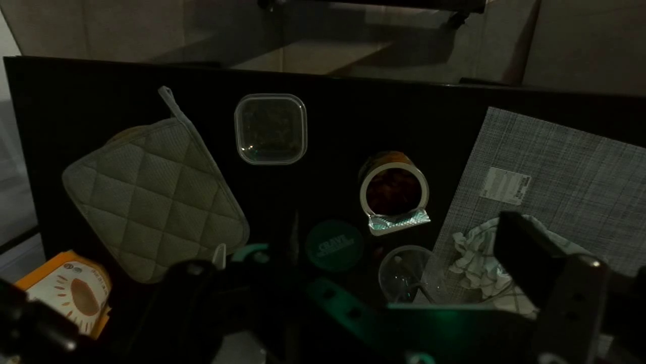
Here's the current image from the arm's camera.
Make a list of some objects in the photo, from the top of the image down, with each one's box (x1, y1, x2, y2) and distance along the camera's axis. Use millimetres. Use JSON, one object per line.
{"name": "quilted beige pot holder", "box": [63, 87, 249, 283], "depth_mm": 520}
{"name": "clear square plastic container", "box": [235, 94, 307, 165], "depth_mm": 491}
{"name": "gray woven placemat", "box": [434, 108, 646, 302], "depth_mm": 520}
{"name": "open snack can", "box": [359, 151, 430, 236], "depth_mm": 479}
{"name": "white checkered cloth", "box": [449, 215, 590, 317], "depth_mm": 530}
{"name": "dark green round lid", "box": [305, 220, 363, 272], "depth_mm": 553}
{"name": "clear plastic cup", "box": [379, 245, 448, 304], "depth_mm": 556}
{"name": "orange and white box", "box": [16, 251, 112, 339], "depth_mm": 523}

